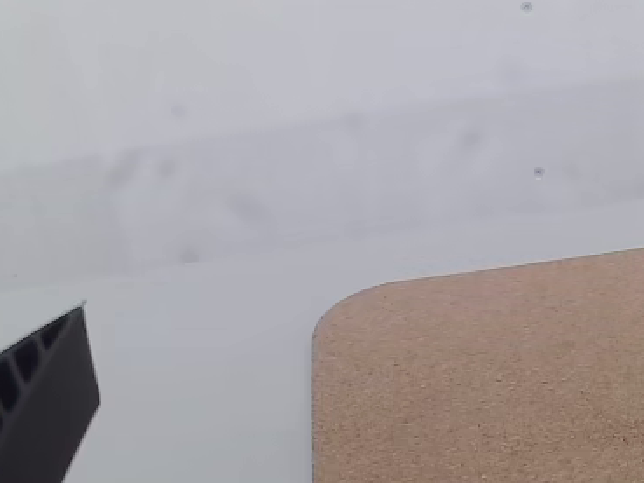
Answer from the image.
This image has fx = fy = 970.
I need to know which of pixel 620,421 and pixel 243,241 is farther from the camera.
pixel 243,241
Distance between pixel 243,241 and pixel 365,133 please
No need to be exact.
about 0.15m
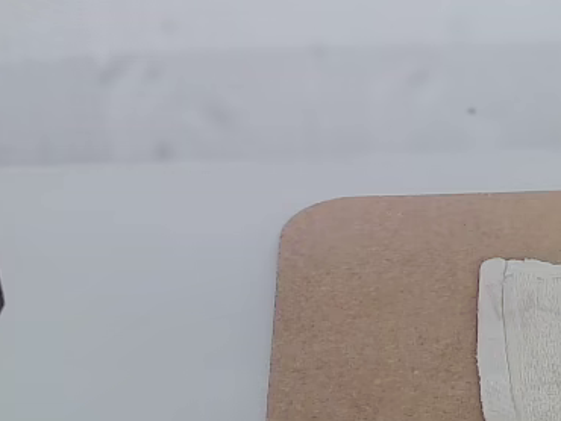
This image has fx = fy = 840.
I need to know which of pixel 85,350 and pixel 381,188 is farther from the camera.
pixel 381,188
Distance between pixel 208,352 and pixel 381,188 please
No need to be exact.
about 0.15m
